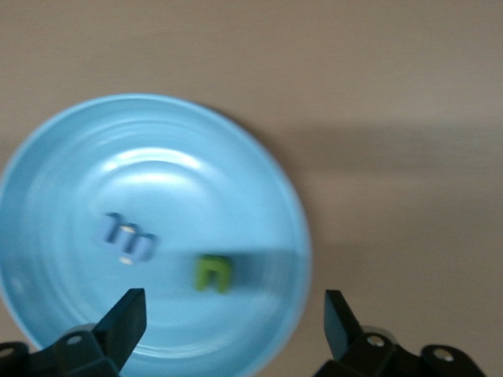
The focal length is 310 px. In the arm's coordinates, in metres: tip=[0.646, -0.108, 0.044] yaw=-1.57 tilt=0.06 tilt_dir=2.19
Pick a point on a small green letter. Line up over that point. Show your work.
Small green letter: pixel (213, 272)
Where the gripper would land: (242, 275)
Offset right in the picture: about -0.020 m
Offset up in the picture: about 0.004 m
Picture right, in the arm's axes = (cos(yaw), sin(yaw)) = (cos(-1.57), sin(-1.57)) = (0.001, -1.000)
Picture up, in the arm's axes = (-sin(yaw), cos(yaw)) = (1.000, 0.001)
Move = offset right * picture right + offset up * picture up = -0.020 * (0.001, -1.000) + 0.004 * (1.000, 0.001) = (0.004, 0.020) m
Target = tip + move = (0.646, -0.108) + (0.004, 0.020) = (0.650, -0.088) m
Distance to move = sqrt(0.004^2 + 0.020^2) = 0.02040 m
Lined up to begin with (within 0.02 m)? 0.02040 >= 0.02, so no
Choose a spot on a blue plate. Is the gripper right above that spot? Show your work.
Blue plate: pixel (158, 157)
Where the gripper would land: (242, 275)
Offset right in the picture: about -0.053 m
Offset up in the picture: about 0.081 m
Picture right, in the arm's axes = (cos(yaw), sin(yaw)) = (cos(-1.57), sin(-1.57)) = (0.001, -1.000)
Picture up, in the arm's axes = (-sin(yaw), cos(yaw)) = (1.000, 0.001)
Move = offset right * picture right + offset up * picture up = -0.053 * (0.001, -1.000) + 0.081 * (1.000, 0.001) = (0.081, 0.053) m
Target = tip + move = (0.646, -0.108) + (0.081, 0.053) = (0.727, -0.055) m
Distance to move = sqrt(0.081^2 + 0.053^2) = 0.097 m
Lined up (within 0.02 m)? 0.097 >= 0.02, so no
